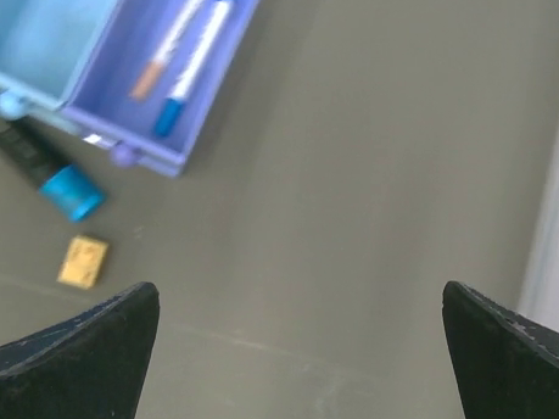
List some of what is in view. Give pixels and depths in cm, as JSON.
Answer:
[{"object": "purple bin", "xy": [184, 34], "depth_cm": 37.5}]

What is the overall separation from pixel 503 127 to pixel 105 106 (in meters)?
0.35

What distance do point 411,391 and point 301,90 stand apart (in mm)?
273

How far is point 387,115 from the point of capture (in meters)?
0.41

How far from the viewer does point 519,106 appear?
17.52 inches

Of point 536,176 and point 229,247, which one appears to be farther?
point 536,176

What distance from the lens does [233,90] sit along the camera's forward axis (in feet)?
1.27

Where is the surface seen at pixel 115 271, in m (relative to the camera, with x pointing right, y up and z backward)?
(-0.121, -0.046, -0.359)

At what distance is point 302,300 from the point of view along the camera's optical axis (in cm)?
38.7

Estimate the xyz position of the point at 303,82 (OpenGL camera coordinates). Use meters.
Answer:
(0.021, 0.106, -0.401)

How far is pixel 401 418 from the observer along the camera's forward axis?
39.7cm

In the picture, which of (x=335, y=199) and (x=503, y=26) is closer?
(x=335, y=199)

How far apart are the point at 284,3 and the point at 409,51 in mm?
118

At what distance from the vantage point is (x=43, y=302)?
0.35 meters

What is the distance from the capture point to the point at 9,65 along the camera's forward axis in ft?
1.15

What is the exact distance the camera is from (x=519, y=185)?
0.44 meters

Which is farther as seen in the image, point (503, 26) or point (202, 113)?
point (503, 26)

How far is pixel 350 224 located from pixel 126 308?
0.964ft
